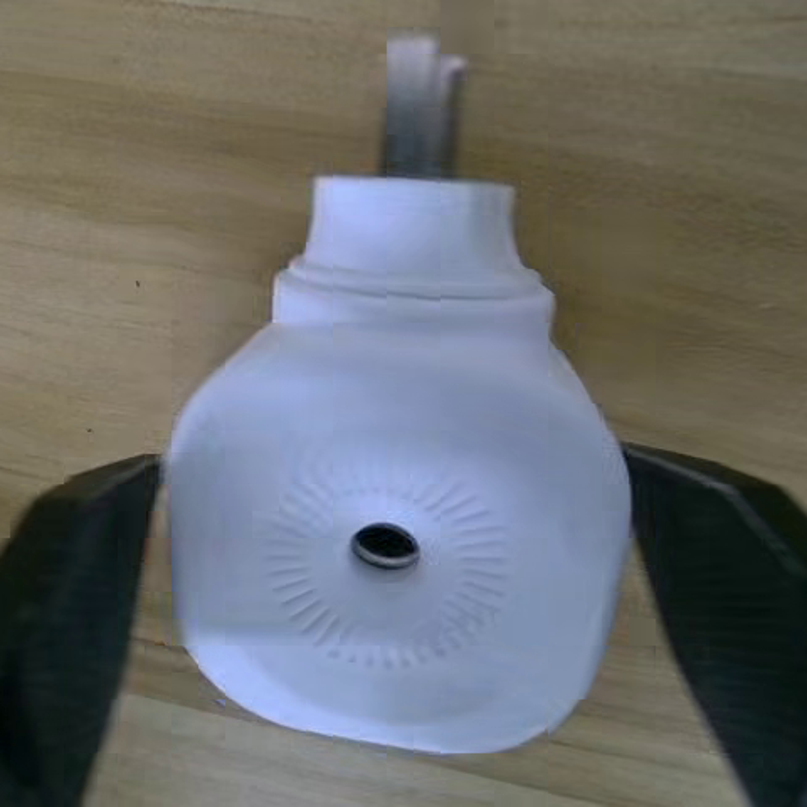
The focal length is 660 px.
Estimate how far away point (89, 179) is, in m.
0.11
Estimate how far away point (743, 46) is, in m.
0.09
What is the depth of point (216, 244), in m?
0.11
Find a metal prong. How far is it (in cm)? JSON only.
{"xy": [427, 110], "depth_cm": 10.1}
